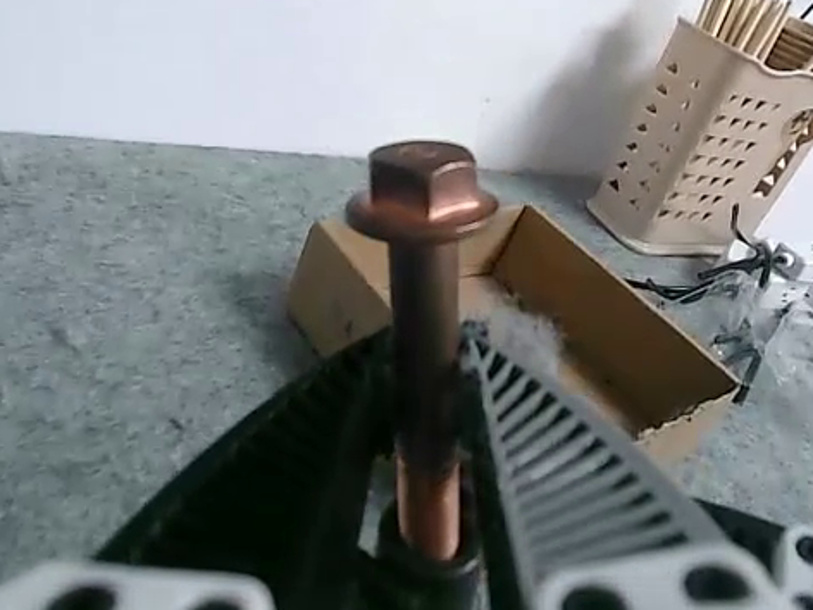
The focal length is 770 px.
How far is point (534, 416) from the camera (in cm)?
10.3
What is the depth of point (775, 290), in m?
0.563
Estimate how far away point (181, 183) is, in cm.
42.5
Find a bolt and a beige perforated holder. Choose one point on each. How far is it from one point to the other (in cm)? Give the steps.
Bolt: pixel (421, 298), depth ~ 10.5 cm
Beige perforated holder: pixel (734, 118), depth ~ 56.5 cm
Gap in the image plane ~ 23.0 cm
Depth gap = 56.5 - 10.5 = 46.0 cm
Total distance = sqrt(gap in the image plane**2 + depth gap**2) = sqrt(23.0**2 + 46.0**2) = 51.4 cm
